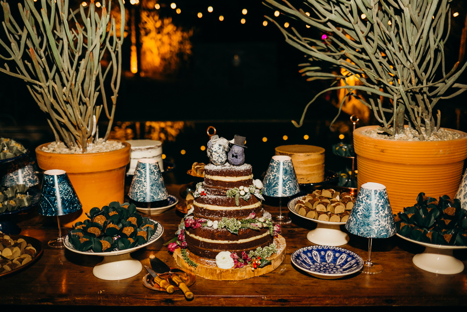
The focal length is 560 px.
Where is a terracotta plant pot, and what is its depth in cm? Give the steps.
Position in the image: (90, 177)
Edges: (39, 166), (124, 183)
Apparent size = sqrt((124 - 39)^2 + (183 - 166)^2) = 87 px
Real size ≈ 29.8 cm
Depth = focal length * real size / apparent size = 560 * 29.8 / 87 = 191.8 cm
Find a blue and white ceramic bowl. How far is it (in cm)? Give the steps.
Position in the image: (327, 261)
Edges: (292, 258), (363, 264)
Apparent size = sqrt((363 - 292)^2 + (264 - 258)^2) = 71 px
Real size ≈ 20.5 cm
Depth = focal length * real size / apparent size = 560 * 20.5 / 71 = 161.7 cm
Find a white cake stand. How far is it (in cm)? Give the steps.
Position in the image: (117, 259)
Edges: (92, 269), (161, 235)
Apparent size = sqrt((161 - 92)^2 + (269 - 235)^2) = 77 px
Real size ≈ 21.8 cm
Depth = focal length * real size / apparent size = 560 * 21.8 / 77 = 158.5 cm
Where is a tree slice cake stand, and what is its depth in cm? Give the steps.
Position in the image: (230, 273)
Edges: (181, 268), (283, 259)
Apparent size = sqrt((283 - 181)^2 + (268 - 259)^2) = 102 px
Real size ≈ 28.7 cm
Depth = focal length * real size / apparent size = 560 * 28.7 / 102 = 157.6 cm
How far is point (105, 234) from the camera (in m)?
1.583
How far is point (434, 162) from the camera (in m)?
1.806
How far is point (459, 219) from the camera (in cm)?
159.5
